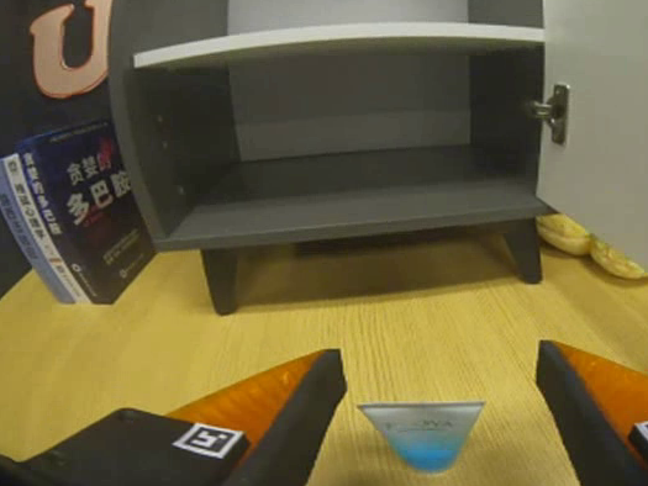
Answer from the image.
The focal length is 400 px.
Question: How far from the camera would you say the point at (363, 85) is?
Answer: The range from the camera to the point at (363, 85) is 21.2 inches.

Question: how far away is the point at (179, 181) from the camera in this shot
Answer: In camera coordinates, the point at (179, 181) has a depth of 16.2 inches.

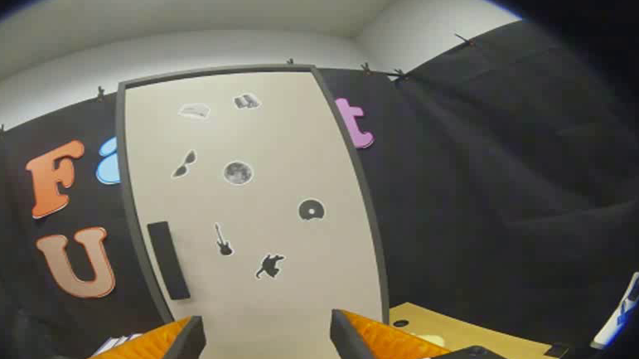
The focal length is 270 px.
Question: How far from the camera would you say the point at (300, 218) is?
Answer: The range from the camera to the point at (300, 218) is 17.4 inches.

Question: how far away is the point at (370, 154) from the camera in this shot
Answer: In camera coordinates, the point at (370, 154) has a depth of 46.2 inches.

